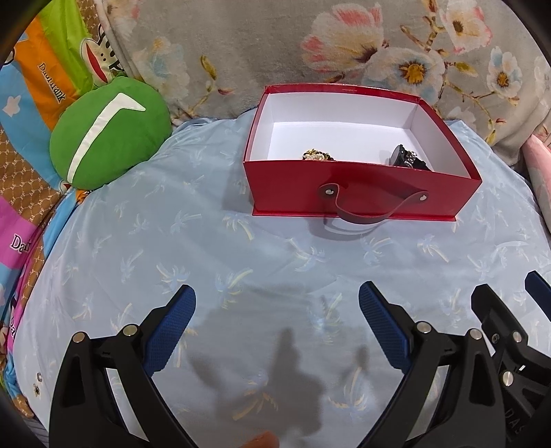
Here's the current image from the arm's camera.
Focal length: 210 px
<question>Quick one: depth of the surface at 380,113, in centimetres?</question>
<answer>36.5 cm.</answer>
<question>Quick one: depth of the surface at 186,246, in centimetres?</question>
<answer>26.2 cm.</answer>
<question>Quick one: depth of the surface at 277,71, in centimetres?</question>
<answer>39.2 cm.</answer>
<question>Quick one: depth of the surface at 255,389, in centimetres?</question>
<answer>14.8 cm.</answer>
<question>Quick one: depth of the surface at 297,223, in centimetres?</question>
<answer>27.5 cm.</answer>
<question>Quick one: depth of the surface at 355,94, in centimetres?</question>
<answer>34.2 cm.</answer>
